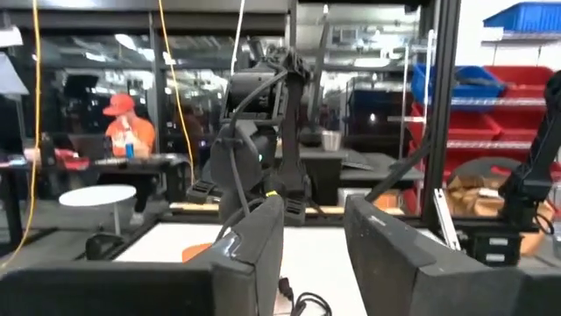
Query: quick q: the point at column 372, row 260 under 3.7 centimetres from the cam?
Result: No
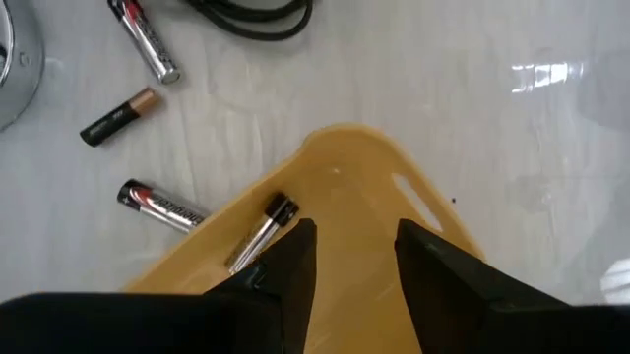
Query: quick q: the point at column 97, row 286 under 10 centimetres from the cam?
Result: No
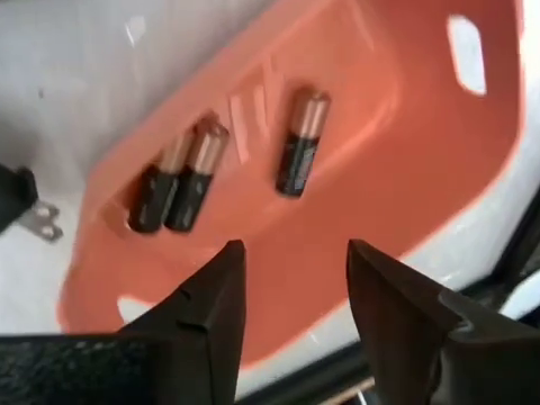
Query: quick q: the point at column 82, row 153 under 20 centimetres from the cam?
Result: Yes
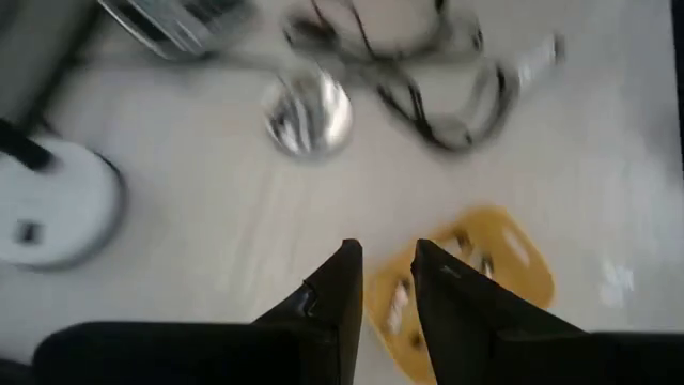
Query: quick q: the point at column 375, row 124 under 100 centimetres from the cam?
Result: Yes
